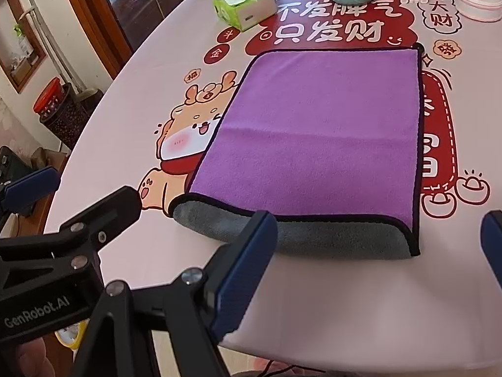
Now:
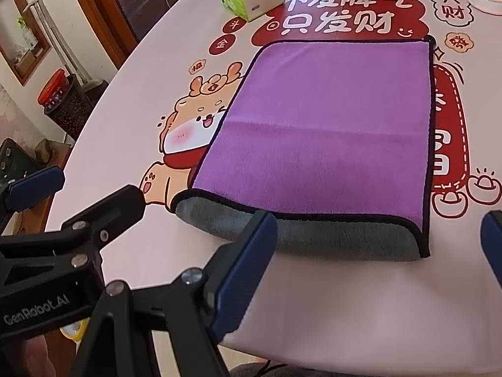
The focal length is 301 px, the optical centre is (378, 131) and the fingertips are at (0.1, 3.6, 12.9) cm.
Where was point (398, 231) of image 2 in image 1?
[389, 230]
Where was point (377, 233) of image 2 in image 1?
[368, 233]
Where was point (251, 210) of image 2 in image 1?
[247, 213]
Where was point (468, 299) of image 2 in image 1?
[462, 298]
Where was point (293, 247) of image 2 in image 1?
[288, 248]
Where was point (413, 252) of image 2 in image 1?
[404, 251]
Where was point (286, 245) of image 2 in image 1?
[281, 246]
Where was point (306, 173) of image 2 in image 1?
[299, 177]
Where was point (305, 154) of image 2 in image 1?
[298, 158]
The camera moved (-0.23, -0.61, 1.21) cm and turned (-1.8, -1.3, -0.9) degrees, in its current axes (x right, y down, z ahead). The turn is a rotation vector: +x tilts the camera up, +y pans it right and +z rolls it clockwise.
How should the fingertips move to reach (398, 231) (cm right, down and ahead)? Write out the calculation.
In image 1: (389, 230)
Lens distortion: small
With the camera's turn undone = (389, 230) rotated by (1.8, 1.3, 0.9) degrees = (394, 220)
Disparity in y = 220 - 231 = -11 px
Pixels from centre = 220 - 131 = 89 px
Depth = (focal length * move down - pixels from centre * move ahead) / disparity = (301 * (-0.61) - 89 * 1.21) / (-11) = (-183.61 - 107.69) / (-11) = -291.3 / (-11) = 26.5 cm
Right of the camera: about 1.9 cm
Down from the camera: about 9.2 cm
Offset = (right, down, depth) - fingertips = (1.9, 9.2, 26.5) - (0.1, 3.6, 12.9) = (1.8, 5.6, 13.6) cm
If I closed now, would that point be between the fingertips? no
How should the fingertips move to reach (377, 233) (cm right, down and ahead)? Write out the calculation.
In image 1: (368, 233)
Lens distortion: small
With the camera's turn undone = (368, 233) rotated by (1.8, 1.3, 0.9) degrees = (373, 222)
Disparity in y = 222 - 233 = -11 px
Pixels from centre = 222 - 131 = 91 px
Depth = (focal length * move down - pixels from centre * move ahead) / disparity = (301 * (-0.61) - 91 * 1.21) / (-11) = (-183.61 - 110.11) / (-11) = -293.72 / (-11) = 26.7 cm
Right of the camera: about -0.1 cm
Down from the camera: about 9.5 cm
Offset = (right, down, depth) - fingertips = (-0.1, 9.5, 26.7) - (0.1, 3.6, 12.9) = (-0.2, 5.9, 13.8) cm
If I closed now, would that point be between the fingertips? no
